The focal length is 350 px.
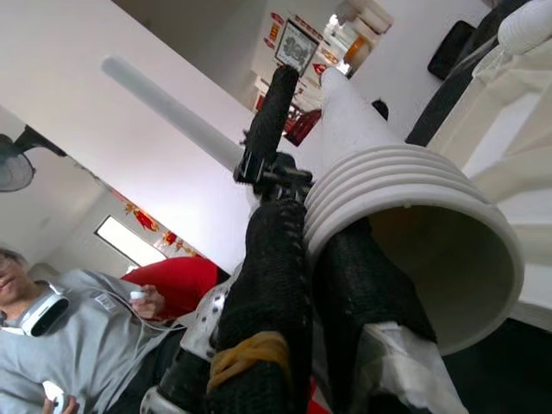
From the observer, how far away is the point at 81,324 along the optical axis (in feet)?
3.247

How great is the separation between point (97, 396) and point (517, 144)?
1.091 meters

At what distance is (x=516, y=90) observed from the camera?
13.86 inches

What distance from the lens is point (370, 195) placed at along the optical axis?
70 millimetres

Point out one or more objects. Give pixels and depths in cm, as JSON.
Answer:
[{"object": "person", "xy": [78, 346], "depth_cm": 96.7}]

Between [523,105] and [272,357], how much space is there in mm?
393

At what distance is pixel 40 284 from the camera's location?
1.053m

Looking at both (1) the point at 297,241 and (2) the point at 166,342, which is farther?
(2) the point at 166,342

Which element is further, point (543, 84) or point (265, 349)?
point (543, 84)

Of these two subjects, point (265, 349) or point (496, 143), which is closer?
point (265, 349)

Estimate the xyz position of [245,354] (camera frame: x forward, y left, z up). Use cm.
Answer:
(6.7, 0.6, -2.9)

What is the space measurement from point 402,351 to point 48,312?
3.861 feet

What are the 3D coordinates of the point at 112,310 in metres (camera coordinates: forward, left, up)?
(1.032, 0.479, -0.311)

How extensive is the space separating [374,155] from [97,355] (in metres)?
1.105

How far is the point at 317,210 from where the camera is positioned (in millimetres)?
77

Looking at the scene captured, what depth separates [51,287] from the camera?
1.050 metres

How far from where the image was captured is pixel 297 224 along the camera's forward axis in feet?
0.243

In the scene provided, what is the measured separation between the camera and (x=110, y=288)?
3.614 ft
